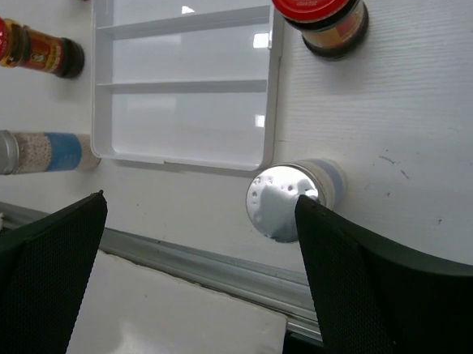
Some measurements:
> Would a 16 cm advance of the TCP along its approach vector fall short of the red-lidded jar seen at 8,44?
yes
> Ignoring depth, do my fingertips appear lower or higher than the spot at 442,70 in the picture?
lower
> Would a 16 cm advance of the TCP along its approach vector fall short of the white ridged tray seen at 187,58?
yes
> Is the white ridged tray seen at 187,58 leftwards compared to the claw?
yes
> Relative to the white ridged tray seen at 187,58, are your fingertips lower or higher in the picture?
lower
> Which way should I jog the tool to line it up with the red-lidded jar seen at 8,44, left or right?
left
